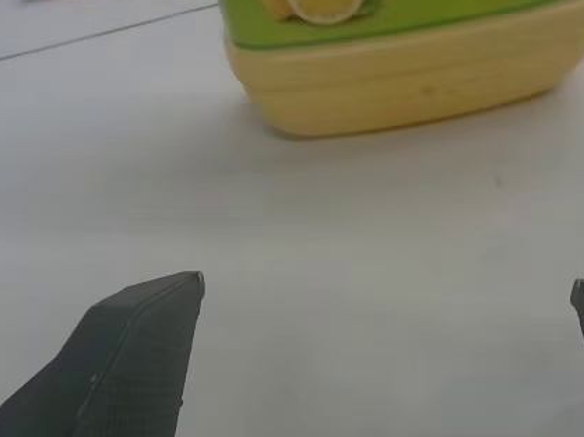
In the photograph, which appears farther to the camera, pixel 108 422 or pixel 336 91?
pixel 336 91

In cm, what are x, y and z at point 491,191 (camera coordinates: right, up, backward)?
(6.2, 0.8, -16.7)

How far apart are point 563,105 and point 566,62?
0.060 ft

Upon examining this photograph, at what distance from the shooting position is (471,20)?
0.170 metres

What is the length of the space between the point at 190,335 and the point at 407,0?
122mm

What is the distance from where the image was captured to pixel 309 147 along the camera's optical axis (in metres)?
0.196

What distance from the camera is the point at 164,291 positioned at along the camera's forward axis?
8.3cm

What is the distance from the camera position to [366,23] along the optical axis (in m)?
0.168

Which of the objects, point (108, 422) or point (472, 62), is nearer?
point (108, 422)

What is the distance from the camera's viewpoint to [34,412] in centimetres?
6.1

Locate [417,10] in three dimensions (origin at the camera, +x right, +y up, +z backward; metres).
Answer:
(0.038, 0.063, -0.167)

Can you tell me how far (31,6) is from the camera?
0.346 meters

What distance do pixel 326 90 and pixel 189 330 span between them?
0.110 meters

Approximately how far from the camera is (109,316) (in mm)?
74

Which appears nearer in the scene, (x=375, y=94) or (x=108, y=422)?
(x=108, y=422)

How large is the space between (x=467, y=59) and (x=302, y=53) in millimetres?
54

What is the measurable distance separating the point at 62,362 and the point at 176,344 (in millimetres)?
22

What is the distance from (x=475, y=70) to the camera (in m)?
0.180

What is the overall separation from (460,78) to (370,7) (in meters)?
0.040

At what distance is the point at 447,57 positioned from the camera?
17.8 cm

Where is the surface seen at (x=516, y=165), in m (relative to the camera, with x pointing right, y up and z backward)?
(0.073, 0.017, -0.174)
